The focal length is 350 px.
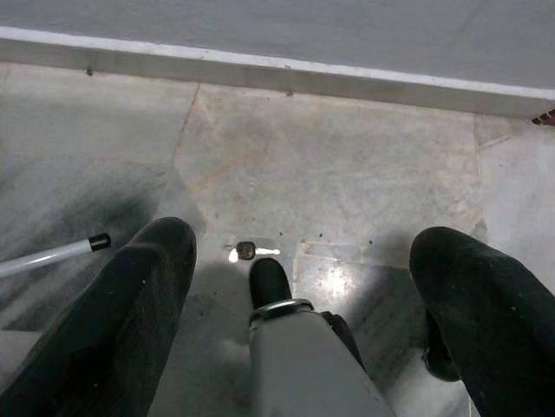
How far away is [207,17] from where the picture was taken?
53.1 cm

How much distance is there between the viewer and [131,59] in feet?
2.10

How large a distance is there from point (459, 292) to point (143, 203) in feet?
2.16

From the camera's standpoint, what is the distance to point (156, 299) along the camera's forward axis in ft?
0.24

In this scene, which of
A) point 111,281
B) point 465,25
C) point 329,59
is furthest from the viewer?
point 329,59

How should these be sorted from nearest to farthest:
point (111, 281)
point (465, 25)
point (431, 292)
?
point (111, 281), point (431, 292), point (465, 25)

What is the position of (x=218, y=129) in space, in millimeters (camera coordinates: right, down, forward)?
(-123, -153, 686)

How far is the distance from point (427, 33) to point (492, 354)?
56.6 cm

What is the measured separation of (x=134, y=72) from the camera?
682 mm

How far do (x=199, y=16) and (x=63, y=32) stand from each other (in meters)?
0.26

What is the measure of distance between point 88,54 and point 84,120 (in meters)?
0.12

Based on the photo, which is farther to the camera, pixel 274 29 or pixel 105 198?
pixel 105 198

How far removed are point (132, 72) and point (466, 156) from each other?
0.68m

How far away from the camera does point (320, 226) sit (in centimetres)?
67.3

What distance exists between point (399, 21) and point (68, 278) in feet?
2.33

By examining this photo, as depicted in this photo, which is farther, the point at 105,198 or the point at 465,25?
the point at 105,198

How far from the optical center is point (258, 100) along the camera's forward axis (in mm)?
697

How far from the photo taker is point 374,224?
0.68m

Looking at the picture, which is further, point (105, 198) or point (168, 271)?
point (105, 198)

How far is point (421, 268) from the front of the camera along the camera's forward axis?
0.10 meters

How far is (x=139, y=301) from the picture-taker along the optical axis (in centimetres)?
6.3

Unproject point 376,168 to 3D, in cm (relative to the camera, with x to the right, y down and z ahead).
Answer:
(18.7, -7.6, 69.5)

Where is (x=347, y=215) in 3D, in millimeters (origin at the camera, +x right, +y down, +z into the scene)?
(126, 14, 679)
